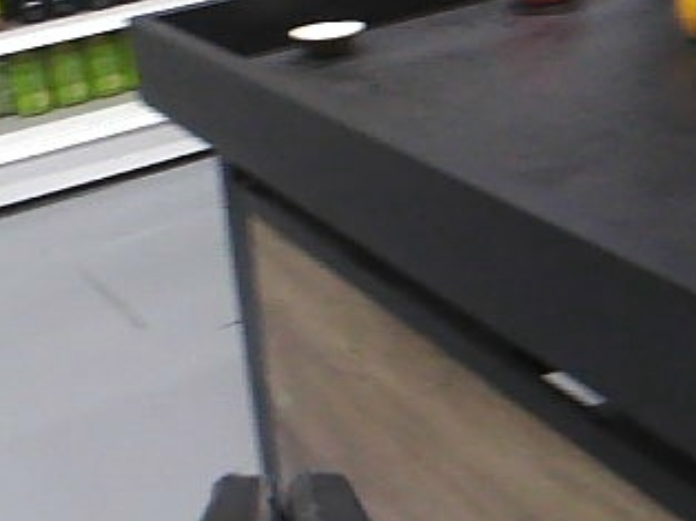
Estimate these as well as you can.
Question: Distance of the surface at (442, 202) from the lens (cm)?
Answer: 61 cm

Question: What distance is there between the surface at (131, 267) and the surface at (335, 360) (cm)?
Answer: 179 cm

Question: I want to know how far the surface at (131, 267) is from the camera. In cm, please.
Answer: 257 cm

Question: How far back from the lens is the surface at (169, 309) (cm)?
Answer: 237 cm

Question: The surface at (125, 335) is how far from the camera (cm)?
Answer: 227 cm

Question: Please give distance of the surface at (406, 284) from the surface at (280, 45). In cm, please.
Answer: 71 cm

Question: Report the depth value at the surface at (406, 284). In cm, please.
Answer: 70 cm

